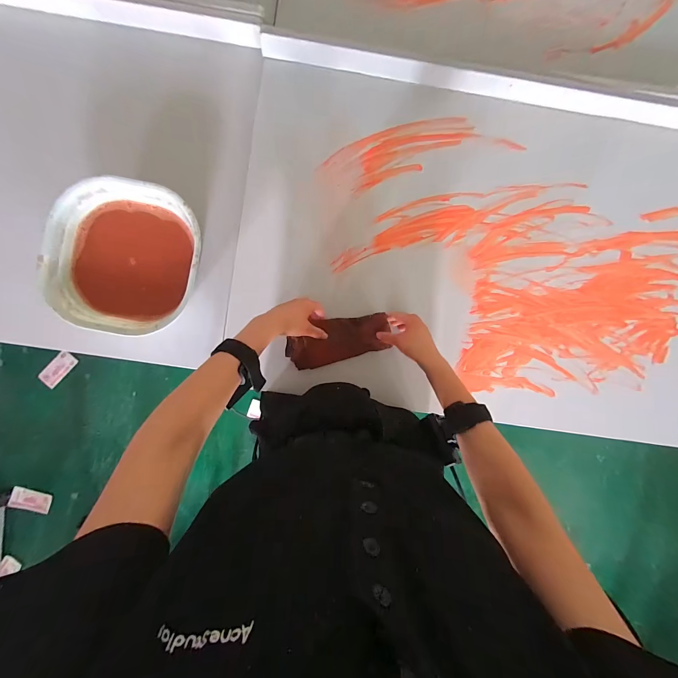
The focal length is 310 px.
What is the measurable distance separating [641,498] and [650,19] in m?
1.590

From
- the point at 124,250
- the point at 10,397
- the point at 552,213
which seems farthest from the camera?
the point at 10,397

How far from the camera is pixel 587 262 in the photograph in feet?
1.941

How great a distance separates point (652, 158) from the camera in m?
0.599

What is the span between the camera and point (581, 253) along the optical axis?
1.933 ft

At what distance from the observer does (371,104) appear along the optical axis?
56.0 cm

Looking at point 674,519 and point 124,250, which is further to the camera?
point 674,519

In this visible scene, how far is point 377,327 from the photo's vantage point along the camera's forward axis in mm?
546

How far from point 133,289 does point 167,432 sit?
0.354 m

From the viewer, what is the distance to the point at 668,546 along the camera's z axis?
127.0cm

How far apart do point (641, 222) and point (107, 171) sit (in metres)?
1.013

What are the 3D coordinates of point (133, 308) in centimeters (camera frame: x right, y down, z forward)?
(-34.4, -5.0, 52.1)

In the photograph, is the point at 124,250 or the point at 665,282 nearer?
the point at 124,250

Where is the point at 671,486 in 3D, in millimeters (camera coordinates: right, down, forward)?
(1296, 574, 1213)

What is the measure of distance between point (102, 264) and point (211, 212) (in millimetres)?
196

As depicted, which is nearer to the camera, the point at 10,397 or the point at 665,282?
the point at 665,282

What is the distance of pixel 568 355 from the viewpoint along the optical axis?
1.944ft

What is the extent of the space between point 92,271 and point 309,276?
0.352 metres

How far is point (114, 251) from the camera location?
1.677 feet

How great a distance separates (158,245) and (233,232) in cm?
12.6

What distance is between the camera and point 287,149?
1.820ft

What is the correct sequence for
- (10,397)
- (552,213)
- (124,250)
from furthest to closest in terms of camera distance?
(10,397)
(552,213)
(124,250)

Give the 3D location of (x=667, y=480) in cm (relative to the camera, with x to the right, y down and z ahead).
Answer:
(128.5, 55.5, 121.7)
